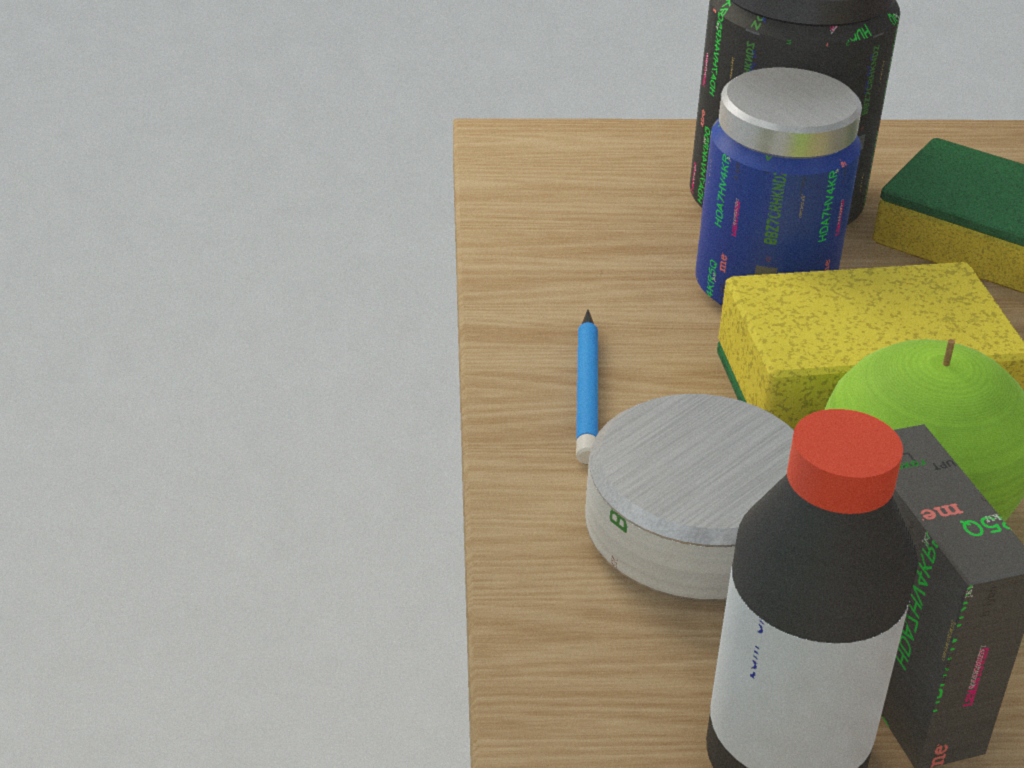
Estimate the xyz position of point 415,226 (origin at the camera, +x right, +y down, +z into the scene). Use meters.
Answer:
(-0.146, -0.239, 2.368)

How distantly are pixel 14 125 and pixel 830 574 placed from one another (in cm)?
239.2

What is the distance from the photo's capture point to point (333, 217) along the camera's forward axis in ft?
7.817

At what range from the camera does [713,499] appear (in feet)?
1.813

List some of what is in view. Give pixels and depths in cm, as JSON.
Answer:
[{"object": "jar", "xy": [778, 177], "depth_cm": 65.5}, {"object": "pen", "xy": [587, 388], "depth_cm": 64.6}]

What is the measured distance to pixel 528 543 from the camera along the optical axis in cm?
58.3

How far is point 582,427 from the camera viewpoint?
62.6 cm

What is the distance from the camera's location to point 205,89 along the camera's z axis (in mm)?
2713

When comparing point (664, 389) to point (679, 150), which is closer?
point (664, 389)

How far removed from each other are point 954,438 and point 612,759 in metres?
0.163

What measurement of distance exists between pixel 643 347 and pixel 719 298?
0.046 meters

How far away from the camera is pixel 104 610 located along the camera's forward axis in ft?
5.608

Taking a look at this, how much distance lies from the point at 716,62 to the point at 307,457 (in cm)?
127.2

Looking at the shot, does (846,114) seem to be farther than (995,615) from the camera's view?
Yes

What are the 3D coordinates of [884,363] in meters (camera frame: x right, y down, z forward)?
(0.135, -0.007, 0.565)

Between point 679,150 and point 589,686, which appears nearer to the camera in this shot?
point 589,686

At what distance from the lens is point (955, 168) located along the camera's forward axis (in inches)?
29.93

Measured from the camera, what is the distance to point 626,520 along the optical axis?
0.550 m
